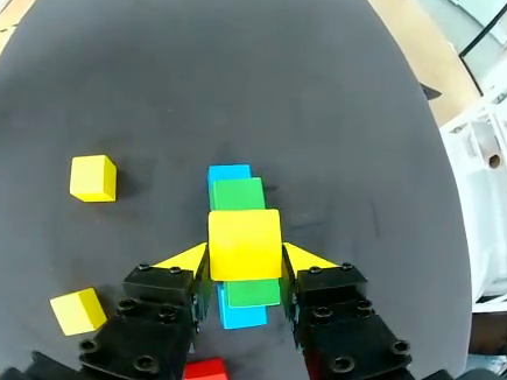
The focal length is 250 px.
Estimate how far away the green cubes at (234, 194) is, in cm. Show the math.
Real size ~ 3.0 cm
Opposite edges: (211, 195), (262, 193)
Size in the image = sqrt((262 - 211)**2 + (195 - 193)**2) = 51 px
Depth = focal length * real size / size in the image = 250 * 3.0 / 51 = 14.7 cm
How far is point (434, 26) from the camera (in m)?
2.361
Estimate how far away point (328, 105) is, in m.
0.262
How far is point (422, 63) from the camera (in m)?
1.794
